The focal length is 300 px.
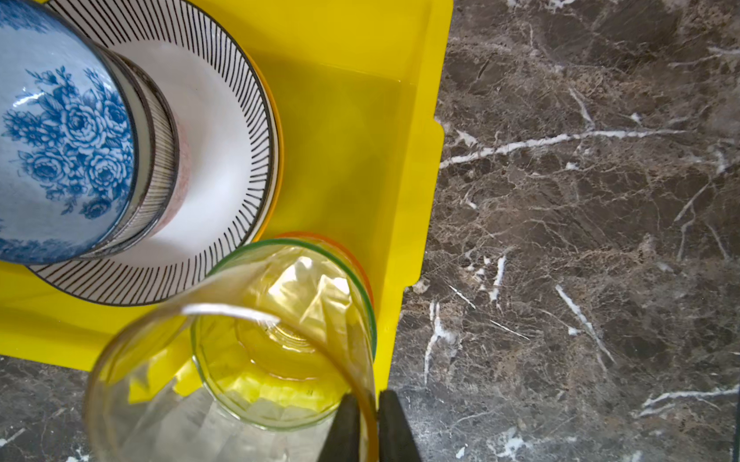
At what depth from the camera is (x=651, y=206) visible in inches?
10.58

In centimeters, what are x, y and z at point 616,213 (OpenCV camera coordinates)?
(22.3, -1.5, 26.8)

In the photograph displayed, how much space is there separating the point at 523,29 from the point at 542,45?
0.071 feet

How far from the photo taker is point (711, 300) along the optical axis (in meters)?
0.269

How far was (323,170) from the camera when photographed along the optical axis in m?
0.260

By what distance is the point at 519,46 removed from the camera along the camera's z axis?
268 millimetres

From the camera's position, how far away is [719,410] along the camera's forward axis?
0.878 ft

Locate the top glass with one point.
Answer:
(221,435)

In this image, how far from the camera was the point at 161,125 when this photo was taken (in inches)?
6.42

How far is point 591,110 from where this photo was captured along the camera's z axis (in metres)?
0.269

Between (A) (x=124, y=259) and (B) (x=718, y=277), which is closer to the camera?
(A) (x=124, y=259)

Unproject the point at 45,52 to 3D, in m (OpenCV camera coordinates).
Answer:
(-0.174, -0.089, 0.161)

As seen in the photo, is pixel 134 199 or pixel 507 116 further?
pixel 507 116

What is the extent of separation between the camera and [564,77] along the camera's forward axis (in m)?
0.269

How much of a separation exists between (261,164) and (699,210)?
14.99 inches

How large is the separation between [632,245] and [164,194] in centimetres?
37.2

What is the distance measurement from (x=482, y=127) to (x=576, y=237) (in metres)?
0.126
